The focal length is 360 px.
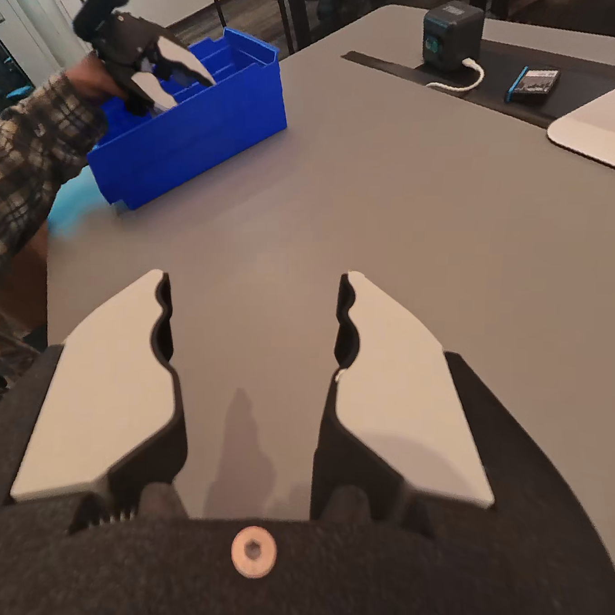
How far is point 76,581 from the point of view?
0.140ft

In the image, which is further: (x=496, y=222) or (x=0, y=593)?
(x=496, y=222)

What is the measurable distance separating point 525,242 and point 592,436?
0.16 meters

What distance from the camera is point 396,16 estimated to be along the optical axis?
2.267 ft

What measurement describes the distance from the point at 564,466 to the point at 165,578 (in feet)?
0.84

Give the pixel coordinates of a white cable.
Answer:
[481, 73]

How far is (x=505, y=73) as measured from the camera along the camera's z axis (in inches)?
19.30

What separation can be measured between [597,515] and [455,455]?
0.21 metres

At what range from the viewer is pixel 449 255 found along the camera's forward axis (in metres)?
0.34

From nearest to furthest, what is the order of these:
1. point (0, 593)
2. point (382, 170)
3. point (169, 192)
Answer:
point (0, 593)
point (382, 170)
point (169, 192)

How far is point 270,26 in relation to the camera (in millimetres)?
3247

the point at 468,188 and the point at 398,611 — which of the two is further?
the point at 468,188

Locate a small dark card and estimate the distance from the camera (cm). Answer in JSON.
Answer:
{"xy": [532, 86], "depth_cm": 44.4}

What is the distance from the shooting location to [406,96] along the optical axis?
0.52 meters

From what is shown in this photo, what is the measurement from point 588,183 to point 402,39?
1.431ft

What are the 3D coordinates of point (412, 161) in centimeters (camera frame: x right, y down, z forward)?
(11.2, -16.7, 43.0)

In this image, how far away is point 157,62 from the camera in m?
0.47

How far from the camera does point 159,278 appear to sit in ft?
0.37

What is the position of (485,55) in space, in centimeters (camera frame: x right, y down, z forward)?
(23.2, -34.5, 52.8)

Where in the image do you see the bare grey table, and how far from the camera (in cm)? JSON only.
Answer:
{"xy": [410, 241], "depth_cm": 35.9}
